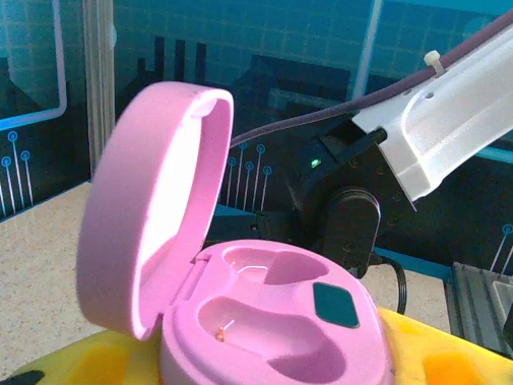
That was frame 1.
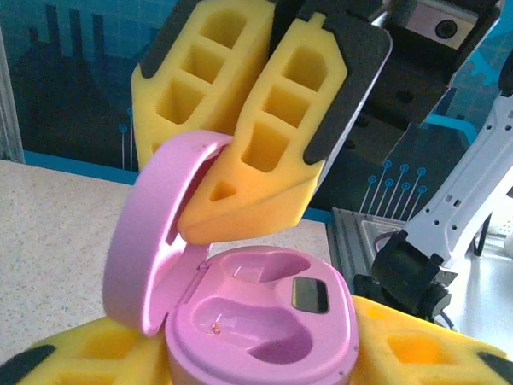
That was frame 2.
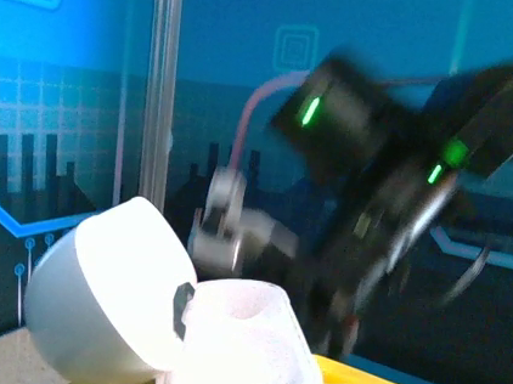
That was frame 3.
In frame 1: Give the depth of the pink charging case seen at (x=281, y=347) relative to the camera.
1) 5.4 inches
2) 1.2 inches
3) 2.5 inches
3)
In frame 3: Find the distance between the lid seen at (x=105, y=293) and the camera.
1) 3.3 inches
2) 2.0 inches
2)
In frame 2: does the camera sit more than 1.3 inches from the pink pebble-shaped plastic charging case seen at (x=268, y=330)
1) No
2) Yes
2)
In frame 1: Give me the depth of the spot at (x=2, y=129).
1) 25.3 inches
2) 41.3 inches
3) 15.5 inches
1)
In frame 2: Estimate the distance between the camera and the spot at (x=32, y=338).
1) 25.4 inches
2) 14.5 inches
2)
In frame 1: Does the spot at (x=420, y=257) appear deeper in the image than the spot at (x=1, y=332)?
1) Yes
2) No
1)
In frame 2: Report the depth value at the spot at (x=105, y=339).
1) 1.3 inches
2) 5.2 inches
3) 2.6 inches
3)
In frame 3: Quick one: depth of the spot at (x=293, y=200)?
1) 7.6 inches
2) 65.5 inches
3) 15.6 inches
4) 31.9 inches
4)
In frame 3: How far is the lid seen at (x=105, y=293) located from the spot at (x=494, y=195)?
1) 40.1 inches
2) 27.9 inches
2)
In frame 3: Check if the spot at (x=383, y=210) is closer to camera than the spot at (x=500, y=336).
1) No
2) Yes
2)
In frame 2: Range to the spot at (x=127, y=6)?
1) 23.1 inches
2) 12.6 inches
1)
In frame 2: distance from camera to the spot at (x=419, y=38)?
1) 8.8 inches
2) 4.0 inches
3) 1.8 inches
2)
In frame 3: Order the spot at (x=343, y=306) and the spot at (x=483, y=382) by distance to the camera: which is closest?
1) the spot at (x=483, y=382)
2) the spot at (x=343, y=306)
2)
